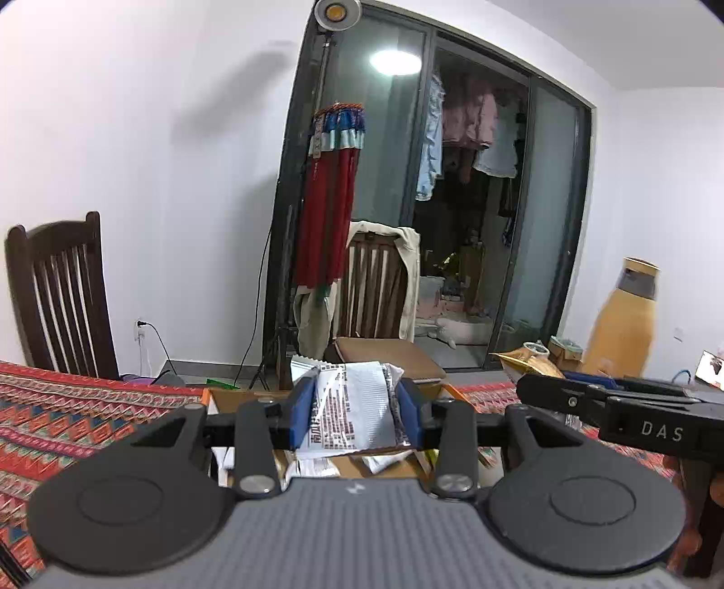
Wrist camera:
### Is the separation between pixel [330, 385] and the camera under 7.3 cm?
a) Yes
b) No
b)

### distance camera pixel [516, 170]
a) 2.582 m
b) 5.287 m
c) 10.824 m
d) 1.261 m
a)

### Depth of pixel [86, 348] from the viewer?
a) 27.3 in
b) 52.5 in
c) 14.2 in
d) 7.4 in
a)

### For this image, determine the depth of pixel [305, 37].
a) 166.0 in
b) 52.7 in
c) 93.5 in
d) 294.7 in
b)

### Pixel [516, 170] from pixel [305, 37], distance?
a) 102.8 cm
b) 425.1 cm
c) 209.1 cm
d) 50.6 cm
c)

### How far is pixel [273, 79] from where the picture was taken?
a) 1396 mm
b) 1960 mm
a)

